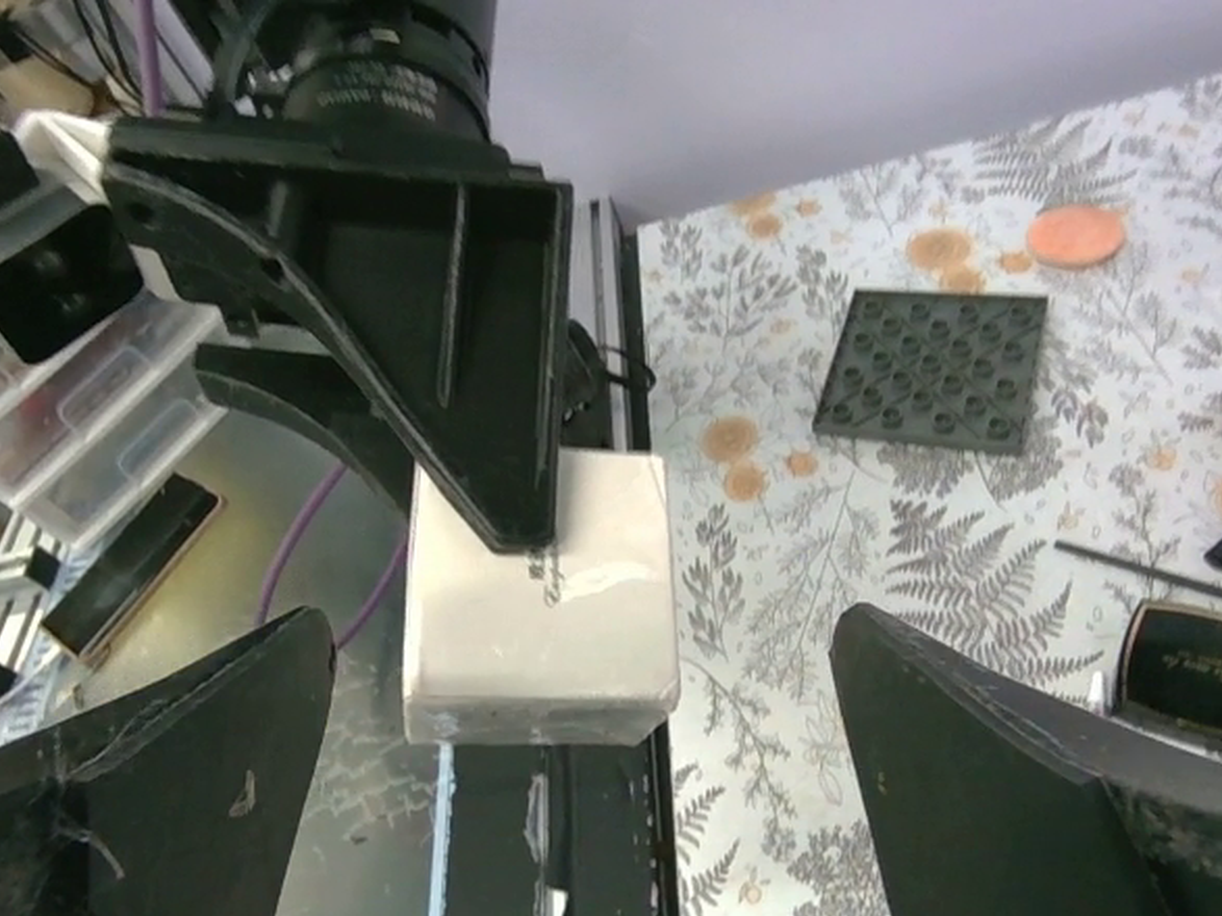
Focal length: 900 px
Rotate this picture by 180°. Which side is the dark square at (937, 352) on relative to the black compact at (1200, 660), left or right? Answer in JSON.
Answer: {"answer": "right"}
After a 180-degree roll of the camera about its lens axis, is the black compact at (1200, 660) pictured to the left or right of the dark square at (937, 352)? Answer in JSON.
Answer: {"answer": "left"}
